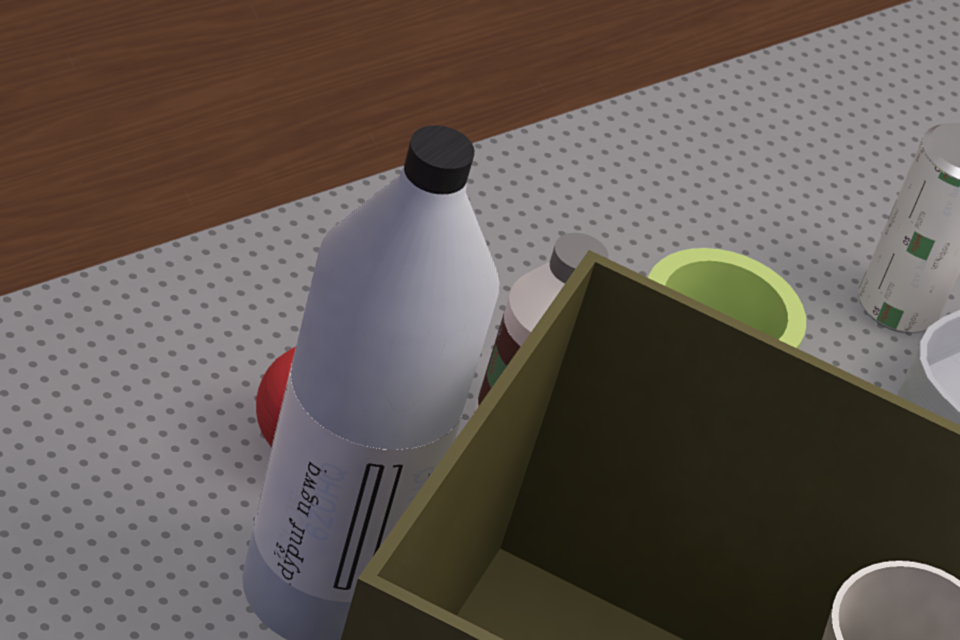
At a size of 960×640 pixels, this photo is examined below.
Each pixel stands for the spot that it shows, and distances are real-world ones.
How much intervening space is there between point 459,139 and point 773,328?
44.1cm

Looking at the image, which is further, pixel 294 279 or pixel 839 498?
pixel 294 279

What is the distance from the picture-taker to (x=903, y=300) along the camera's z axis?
169.0cm

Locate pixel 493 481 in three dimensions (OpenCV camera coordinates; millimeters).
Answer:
(7, 81, 1371)

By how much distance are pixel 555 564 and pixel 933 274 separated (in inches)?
13.26

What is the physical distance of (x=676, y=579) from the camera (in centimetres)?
146.2

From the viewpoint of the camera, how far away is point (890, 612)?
1.34 metres

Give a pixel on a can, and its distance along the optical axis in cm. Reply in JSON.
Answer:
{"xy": [919, 240], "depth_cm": 165.9}

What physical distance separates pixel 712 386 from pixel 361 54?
166.0 cm

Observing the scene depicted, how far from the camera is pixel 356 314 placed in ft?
4.18

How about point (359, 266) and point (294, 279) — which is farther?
point (294, 279)

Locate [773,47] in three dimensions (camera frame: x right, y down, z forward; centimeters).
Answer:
(20.3, -18.9, 190.1)

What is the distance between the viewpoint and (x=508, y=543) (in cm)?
150.0

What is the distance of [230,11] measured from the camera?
2988 millimetres

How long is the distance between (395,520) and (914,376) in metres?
0.41

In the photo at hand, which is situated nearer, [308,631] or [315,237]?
[308,631]

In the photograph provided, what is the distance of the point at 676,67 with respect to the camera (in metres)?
3.09

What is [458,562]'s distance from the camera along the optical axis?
54.48 inches
